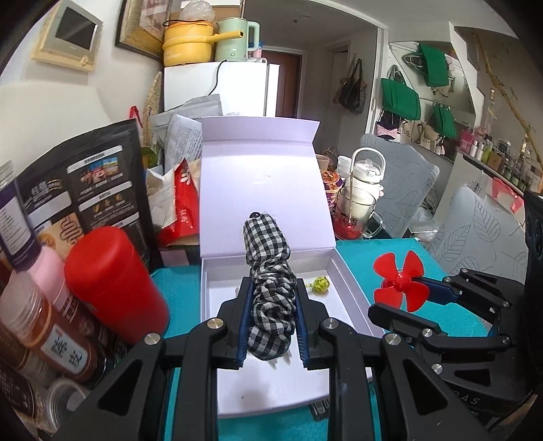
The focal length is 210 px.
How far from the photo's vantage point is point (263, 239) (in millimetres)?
126

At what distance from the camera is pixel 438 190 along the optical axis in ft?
4.92

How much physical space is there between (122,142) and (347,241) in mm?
461

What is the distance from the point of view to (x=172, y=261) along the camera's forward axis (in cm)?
34.1

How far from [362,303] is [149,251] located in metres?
0.34

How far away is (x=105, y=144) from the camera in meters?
0.20

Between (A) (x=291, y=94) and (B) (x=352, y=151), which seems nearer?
(B) (x=352, y=151)

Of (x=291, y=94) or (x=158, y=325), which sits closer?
(x=158, y=325)

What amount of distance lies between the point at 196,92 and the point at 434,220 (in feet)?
6.28

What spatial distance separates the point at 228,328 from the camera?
78mm

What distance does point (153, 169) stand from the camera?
0.44 meters

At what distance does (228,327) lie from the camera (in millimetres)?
79

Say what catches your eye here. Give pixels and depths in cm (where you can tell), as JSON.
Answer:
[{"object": "red propeller", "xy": [401, 282], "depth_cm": 12.5}, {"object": "white box", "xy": [353, 292], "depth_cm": 28.9}, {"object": "black pouch", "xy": [88, 183]}, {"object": "teal cloth", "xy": [451, 319]}, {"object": "red canister", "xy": [112, 282], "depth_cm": 16.3}]

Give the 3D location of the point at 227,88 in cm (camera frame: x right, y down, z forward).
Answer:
(-18.2, -60.2, 72.4)

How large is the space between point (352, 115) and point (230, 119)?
2082mm

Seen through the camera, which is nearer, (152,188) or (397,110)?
(152,188)

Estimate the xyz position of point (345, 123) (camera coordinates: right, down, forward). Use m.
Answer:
(0.862, -1.214, 2.056)

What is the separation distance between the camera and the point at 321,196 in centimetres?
36.7
